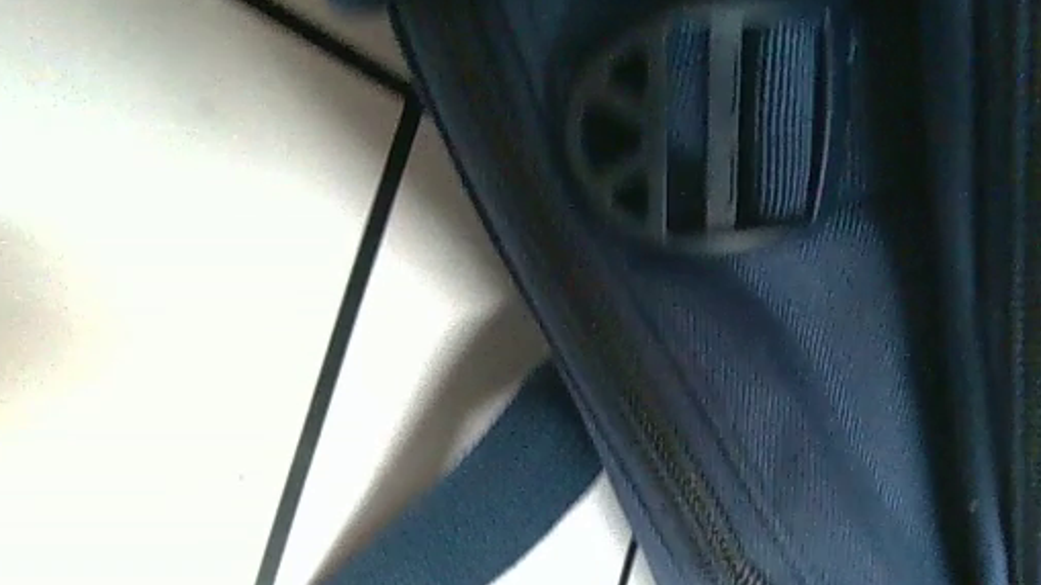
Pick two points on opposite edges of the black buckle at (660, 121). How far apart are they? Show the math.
Real size ≈ 3.3 cm
Edges: (567, 121), (833, 121)
Size in pixels = 833 − 567 = 266 px
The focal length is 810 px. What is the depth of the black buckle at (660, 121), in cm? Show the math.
Distance from the camera = focal length × real size ÷ size in pixels = 810 × 3.3 ÷ 266 = 10.0 cm
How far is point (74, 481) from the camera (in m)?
0.114
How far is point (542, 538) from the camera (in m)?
0.185
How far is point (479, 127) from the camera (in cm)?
10.8
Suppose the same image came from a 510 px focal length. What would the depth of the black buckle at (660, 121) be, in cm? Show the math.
Distance from the camera = focal length × real size ÷ size in pixels = 510 × 3.3 ÷ 266 = 6.3 cm
